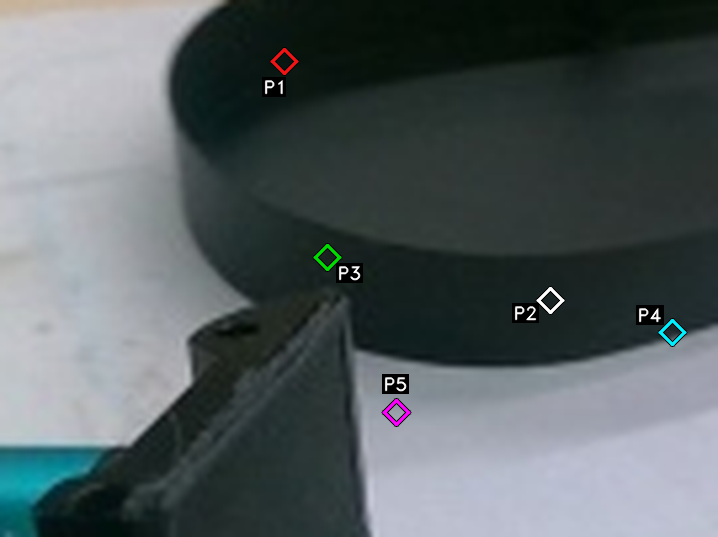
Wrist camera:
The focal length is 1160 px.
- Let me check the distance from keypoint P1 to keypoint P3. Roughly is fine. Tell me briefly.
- Estimated: 11 centimetres.
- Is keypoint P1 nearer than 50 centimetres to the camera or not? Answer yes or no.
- Yes
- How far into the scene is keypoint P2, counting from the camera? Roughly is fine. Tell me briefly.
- Around 24 centimetres.
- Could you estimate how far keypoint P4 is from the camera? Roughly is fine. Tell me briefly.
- 26 centimetres, roughly.
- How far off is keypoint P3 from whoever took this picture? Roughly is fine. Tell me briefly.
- Roughly 25 centimetres from the viewpoint.
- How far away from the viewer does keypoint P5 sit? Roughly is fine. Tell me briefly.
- Around 24 centimetres.
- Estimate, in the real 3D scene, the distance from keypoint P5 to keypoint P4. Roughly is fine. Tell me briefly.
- Roughly 7 centimetres in a straight line.
